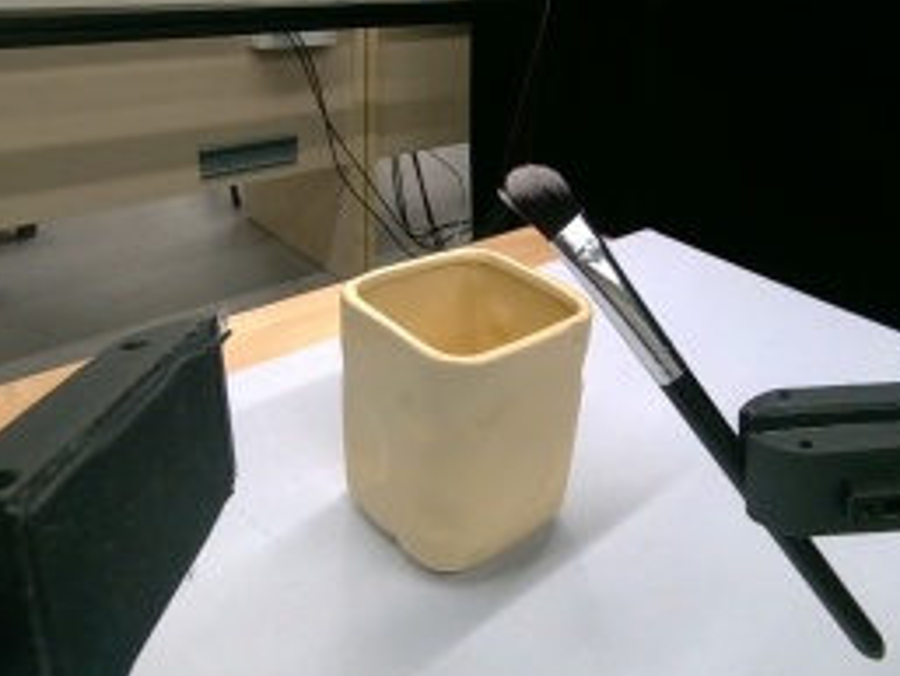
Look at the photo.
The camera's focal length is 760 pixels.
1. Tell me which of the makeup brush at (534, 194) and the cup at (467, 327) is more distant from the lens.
the cup
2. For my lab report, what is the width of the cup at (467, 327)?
9.7 centimetres
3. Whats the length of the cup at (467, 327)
13.7 centimetres
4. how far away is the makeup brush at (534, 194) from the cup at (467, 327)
21.5 centimetres
